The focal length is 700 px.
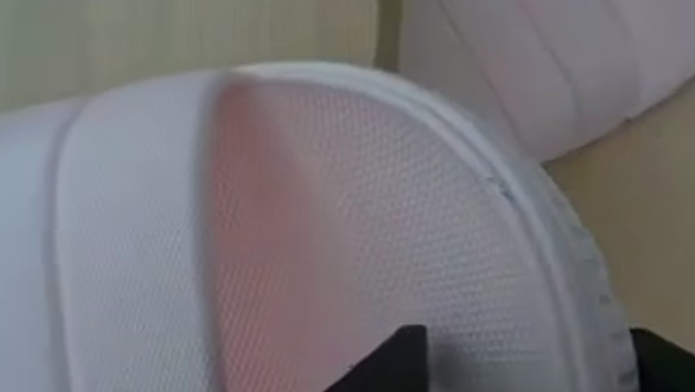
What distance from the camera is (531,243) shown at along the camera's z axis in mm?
91

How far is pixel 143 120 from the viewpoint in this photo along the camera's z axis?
0.116m

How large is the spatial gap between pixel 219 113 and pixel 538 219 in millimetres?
52

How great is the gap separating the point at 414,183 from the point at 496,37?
147 mm

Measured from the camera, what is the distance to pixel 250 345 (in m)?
0.111

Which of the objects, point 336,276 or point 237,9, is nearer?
point 336,276

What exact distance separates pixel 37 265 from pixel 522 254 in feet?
0.246

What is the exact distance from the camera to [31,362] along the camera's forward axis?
0.382 feet

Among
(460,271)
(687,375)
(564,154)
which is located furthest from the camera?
(564,154)

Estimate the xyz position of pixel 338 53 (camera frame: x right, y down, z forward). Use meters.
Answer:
(-0.001, -0.029, 0.146)

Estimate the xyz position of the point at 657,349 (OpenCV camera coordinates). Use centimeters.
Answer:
(4.1, 2.1, 8.8)

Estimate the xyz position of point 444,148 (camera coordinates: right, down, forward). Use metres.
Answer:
(0.014, -0.007, 0.098)

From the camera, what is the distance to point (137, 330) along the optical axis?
110mm

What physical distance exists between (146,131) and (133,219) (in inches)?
0.55

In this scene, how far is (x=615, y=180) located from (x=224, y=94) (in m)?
0.194

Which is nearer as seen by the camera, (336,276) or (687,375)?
(687,375)

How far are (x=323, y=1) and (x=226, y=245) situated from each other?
6.1 centimetres

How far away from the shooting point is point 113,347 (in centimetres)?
11.1

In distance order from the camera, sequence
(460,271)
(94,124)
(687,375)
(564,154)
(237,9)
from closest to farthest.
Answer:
(687,375) < (460,271) < (94,124) < (237,9) < (564,154)

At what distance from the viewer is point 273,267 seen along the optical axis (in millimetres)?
115

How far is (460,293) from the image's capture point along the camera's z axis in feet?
0.327

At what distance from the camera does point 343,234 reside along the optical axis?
4.43 inches
